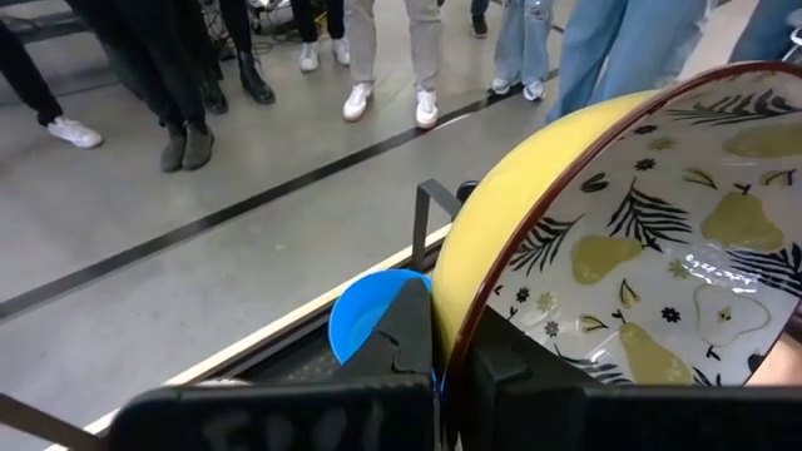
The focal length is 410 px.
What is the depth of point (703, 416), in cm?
3.6
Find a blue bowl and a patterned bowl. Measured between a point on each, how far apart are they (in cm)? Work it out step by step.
Blue bowl: at (364, 302), depth ≈ 40.8 cm
Patterned bowl: at (642, 273), depth ≈ 14.2 cm
Difference across the image ≈ 13.7 cm
Depth difference = 40.8 - 14.2 = 26.6 cm
Total distance = √(difference across the image² + depth difference²) = √(13.7² + 26.6²) = 29.9 cm
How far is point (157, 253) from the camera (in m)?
1.535
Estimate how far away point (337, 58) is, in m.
2.537
